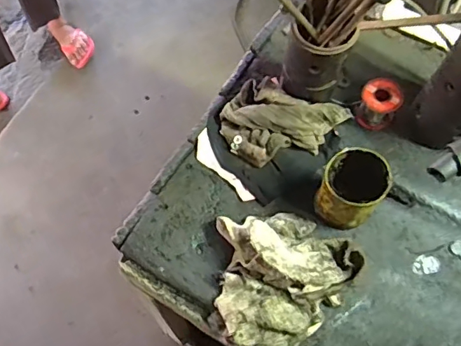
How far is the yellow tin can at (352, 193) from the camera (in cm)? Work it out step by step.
Endpoints: (377, 152), (321, 220)
Real span ≈ 11.3 cm
Span in the image = sqrt((377 - 321)^2 + (220 - 152)^2) = 88 px
Focal length ≈ 480 px
Depth = focal length * real span / span in the image = 480 * 11.3 / 88 = 61.6 cm
